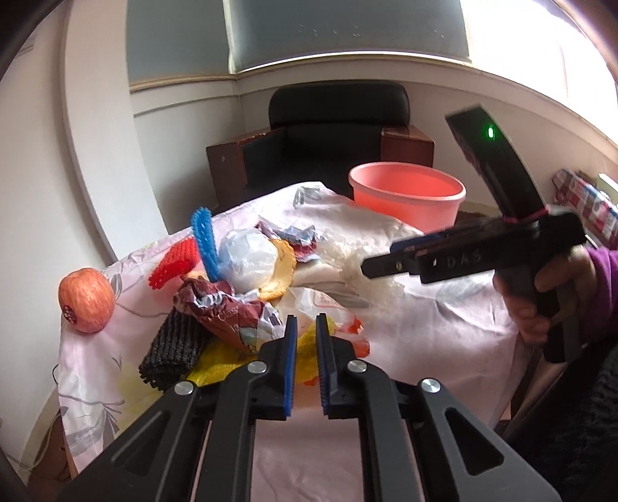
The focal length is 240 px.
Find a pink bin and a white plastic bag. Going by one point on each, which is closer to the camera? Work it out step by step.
Pink bin: at (419, 208), depth: about 31.5 cm
White plastic bag: at (247, 256), depth: about 20.4 cm
Comparison: 20.4 < 31.5
Closer: white plastic bag
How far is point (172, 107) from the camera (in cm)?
93.9
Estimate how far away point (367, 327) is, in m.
0.198
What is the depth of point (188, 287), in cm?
14.9
